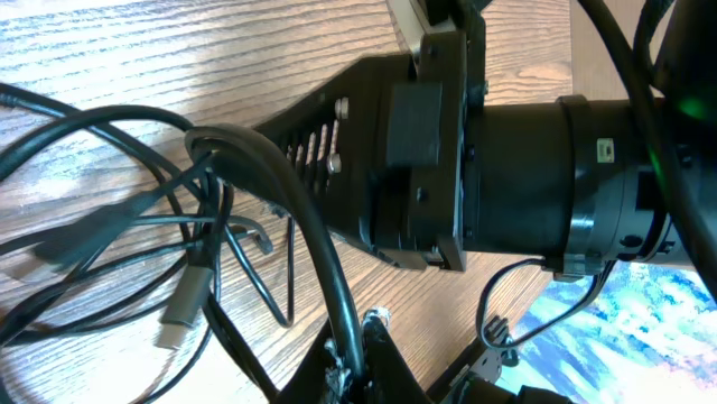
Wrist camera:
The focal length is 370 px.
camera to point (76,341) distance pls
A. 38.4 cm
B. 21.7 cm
B
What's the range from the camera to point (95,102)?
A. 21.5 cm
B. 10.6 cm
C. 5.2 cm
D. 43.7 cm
A
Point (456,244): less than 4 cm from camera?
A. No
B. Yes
A
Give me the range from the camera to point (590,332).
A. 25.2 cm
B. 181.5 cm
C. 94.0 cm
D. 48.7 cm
C
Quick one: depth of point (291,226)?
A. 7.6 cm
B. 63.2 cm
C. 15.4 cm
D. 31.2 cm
D
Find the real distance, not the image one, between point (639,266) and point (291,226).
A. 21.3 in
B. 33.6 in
B
